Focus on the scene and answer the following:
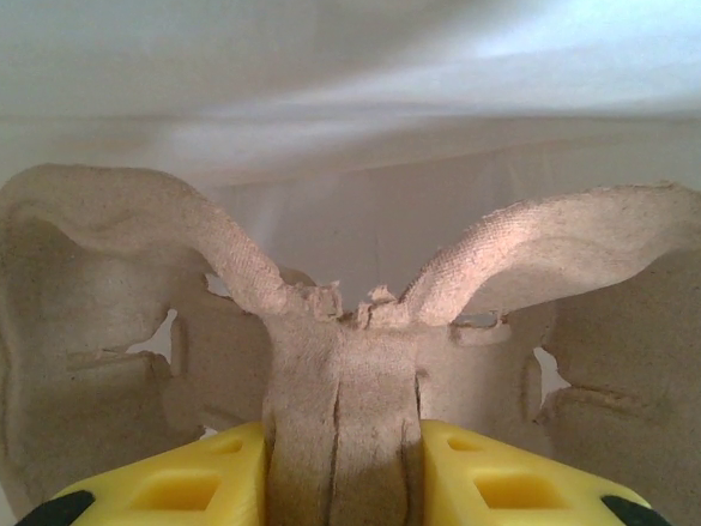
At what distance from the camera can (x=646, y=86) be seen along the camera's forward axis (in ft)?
0.87

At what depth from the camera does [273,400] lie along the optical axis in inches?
3.11

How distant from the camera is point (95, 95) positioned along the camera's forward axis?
10.32 inches

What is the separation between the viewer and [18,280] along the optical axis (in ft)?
0.33

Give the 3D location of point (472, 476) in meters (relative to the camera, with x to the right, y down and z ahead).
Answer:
(0.018, 0.031, 0.069)

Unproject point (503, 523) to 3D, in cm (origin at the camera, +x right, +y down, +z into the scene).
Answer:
(1.9, 3.2, 5.8)

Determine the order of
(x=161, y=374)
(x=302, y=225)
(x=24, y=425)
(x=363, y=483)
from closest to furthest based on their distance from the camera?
(x=363, y=483), (x=24, y=425), (x=161, y=374), (x=302, y=225)

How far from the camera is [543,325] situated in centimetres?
13.4

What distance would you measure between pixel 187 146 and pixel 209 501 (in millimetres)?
232

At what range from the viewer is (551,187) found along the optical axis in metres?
0.26

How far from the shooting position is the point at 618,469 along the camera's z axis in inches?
4.94

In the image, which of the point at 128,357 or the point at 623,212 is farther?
the point at 128,357

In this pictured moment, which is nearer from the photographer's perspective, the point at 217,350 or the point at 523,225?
the point at 523,225

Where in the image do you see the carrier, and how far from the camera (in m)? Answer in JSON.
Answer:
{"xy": [116, 327], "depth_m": 0.123}

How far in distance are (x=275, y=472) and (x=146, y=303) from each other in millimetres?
69

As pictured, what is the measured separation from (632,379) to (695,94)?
0.22 m

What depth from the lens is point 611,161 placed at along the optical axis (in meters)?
0.27

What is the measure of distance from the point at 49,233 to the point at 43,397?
0.132 ft
